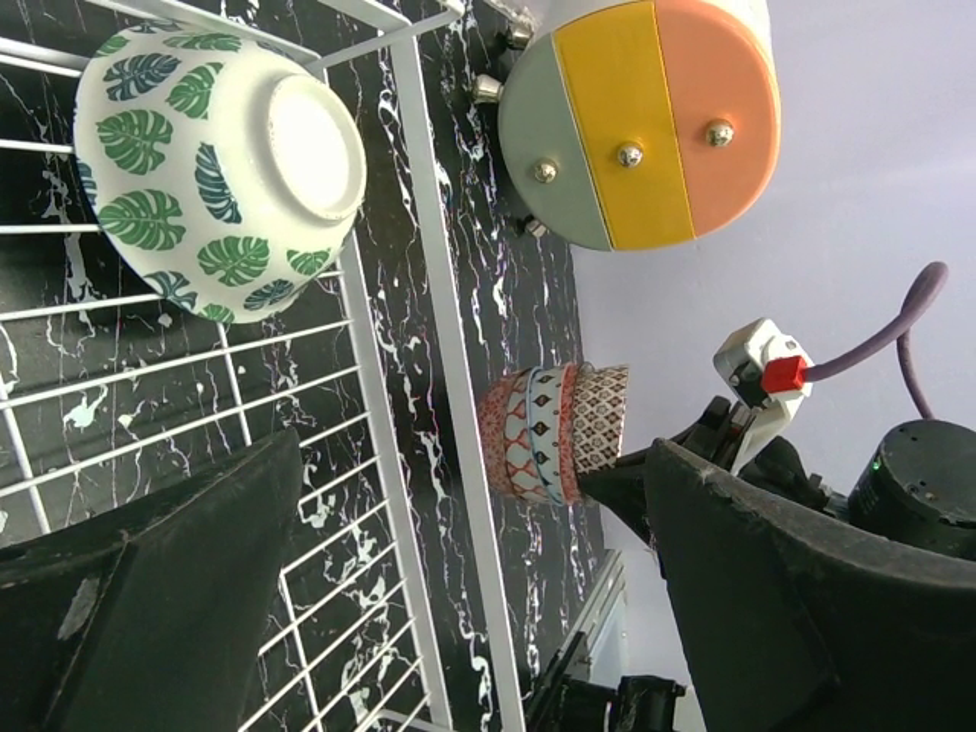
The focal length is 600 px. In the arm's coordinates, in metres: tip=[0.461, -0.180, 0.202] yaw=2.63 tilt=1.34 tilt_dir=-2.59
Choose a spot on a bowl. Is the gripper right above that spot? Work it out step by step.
Bowl: at (212, 168)
Where the gripper would land: (56, 447)
Offset right in the picture ~ -0.007 m (as if seen from straight overhead; perspective puts the point's pixel right of the landing spot)
Offset up in the picture ~ 0.092 m
Picture right, in the arm's axes = (cos(yaw), sin(yaw)) = (cos(2.63), sin(2.63)) = (-0.872, 0.490)
Picture up, in the arm's axes = (-sin(yaw), cos(yaw)) = (-0.490, -0.872)
Move = offset right * picture right + offset up * picture up = -0.007 * (-0.872, 0.490) + 0.092 * (-0.490, -0.872) = (-0.039, -0.084) m
New position = tip + move = (0.461, -0.180) + (-0.039, -0.084) = (0.422, -0.264) m
Length of the move = sqrt((-0.039)**2 + (-0.084)**2) = 0.093 m
Lined up (within 0.02 m)? 0.093 >= 0.02, so no
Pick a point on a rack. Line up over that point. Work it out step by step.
Rack: at (459, 380)
Where the gripper would land: (56, 447)
Offset right in the picture ~ 0.133 m
Offset up in the picture ~ 0.037 m
Picture right, in the arm's axes = (cos(yaw), sin(yaw)) = (cos(2.63), sin(2.63)) = (-0.872, 0.490)
Picture up, in the arm's axes = (-sin(yaw), cos(yaw)) = (-0.490, -0.872)
Move = offset right * picture right + offset up * picture up = 0.133 * (-0.872, 0.490) + 0.037 * (-0.490, -0.872) = (-0.134, 0.033) m
New position = tip + move = (0.461, -0.180) + (-0.134, 0.033) = (0.327, -0.147) m
Length of the move = sqrt((-0.134)**2 + 0.033**2) = 0.138 m
Already lined up (within 0.02 m)? 0.138 >= 0.02, so no
